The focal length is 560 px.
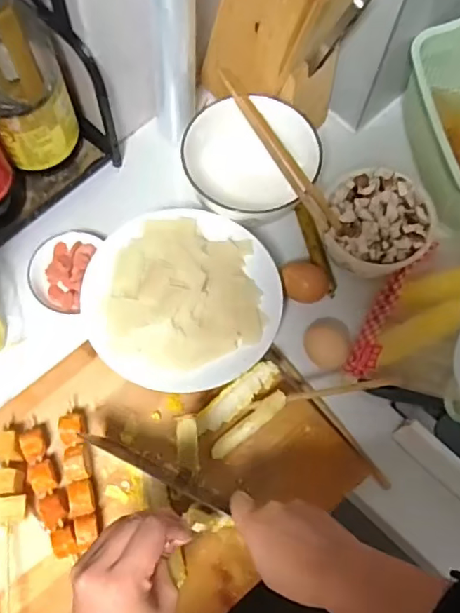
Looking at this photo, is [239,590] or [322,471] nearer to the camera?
[239,590]

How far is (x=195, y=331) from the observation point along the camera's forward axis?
1.886 feet

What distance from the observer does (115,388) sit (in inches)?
22.93

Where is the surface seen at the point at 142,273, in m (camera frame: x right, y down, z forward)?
(-0.093, -0.033, 0.601)

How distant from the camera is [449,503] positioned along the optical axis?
564 mm

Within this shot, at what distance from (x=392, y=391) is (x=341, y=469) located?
0.10 metres

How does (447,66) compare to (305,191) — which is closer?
(305,191)

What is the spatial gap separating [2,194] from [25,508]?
0.34 meters

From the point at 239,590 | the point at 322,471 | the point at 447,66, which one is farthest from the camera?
the point at 447,66

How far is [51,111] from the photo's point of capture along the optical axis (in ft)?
2.02

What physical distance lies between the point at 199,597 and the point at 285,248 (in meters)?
0.40

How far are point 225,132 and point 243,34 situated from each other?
9.8 cm

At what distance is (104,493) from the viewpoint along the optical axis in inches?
21.13

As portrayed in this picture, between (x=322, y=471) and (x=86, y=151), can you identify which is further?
(x=86, y=151)

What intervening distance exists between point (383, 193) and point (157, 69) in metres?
0.28

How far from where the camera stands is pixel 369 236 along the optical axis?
0.61m

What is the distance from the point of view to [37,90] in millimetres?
576

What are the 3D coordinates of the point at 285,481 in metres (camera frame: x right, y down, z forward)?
(0.057, 0.180, 0.555)

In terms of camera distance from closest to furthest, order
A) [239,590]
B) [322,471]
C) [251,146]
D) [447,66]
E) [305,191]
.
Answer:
[239,590] < [322,471] < [305,191] < [251,146] < [447,66]

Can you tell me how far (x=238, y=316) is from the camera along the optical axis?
58.5 centimetres

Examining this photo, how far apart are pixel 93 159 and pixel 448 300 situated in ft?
1.43

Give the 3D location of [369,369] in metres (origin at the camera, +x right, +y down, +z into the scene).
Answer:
(0.144, 0.067, 0.583)

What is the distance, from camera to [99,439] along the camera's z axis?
1.814 feet
